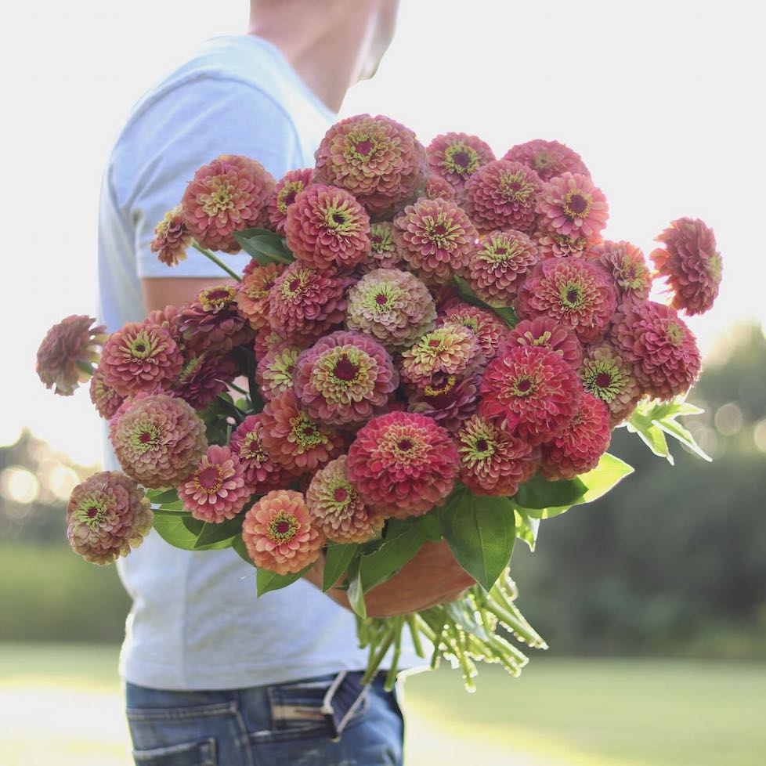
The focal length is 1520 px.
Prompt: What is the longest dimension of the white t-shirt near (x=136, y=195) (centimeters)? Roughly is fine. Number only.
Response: 64

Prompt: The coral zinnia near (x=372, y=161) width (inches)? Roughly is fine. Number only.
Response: 4

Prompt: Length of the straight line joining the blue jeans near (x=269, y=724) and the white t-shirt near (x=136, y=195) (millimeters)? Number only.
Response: 546

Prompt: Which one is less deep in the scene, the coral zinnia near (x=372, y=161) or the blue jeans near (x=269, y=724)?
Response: coral zinnia

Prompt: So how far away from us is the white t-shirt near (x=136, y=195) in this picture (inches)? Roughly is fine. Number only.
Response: 61

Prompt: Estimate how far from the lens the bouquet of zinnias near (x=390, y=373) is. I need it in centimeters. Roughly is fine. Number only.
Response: 119

